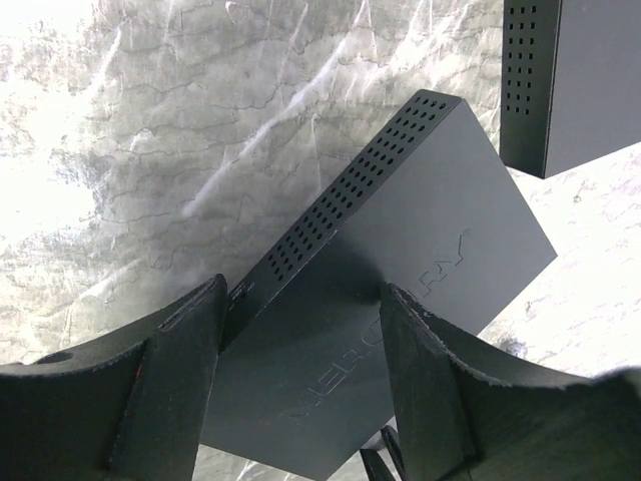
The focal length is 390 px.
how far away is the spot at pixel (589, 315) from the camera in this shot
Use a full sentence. The distance between the lens and the spot at pixel (589, 315) is 26.0 cm.
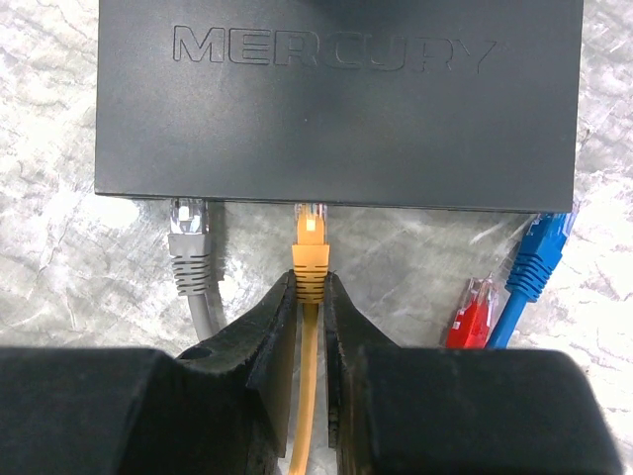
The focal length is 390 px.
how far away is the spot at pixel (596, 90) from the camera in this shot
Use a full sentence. The distance between the lens and the spot at pixel (596, 90) is 15.3 cm.
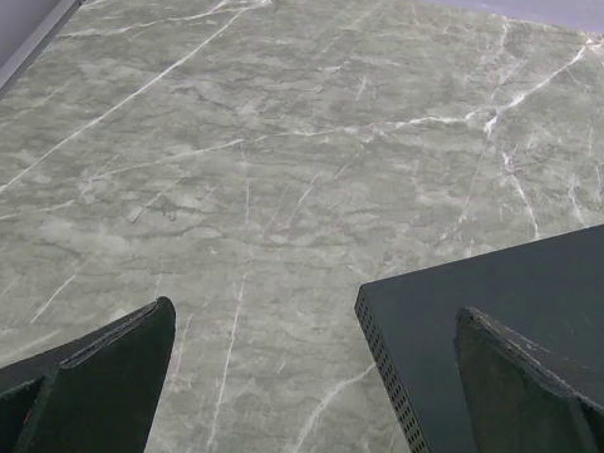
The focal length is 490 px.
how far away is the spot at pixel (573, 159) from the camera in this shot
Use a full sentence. The distance between the lens and the spot at pixel (573, 159) is 32.8 cm.
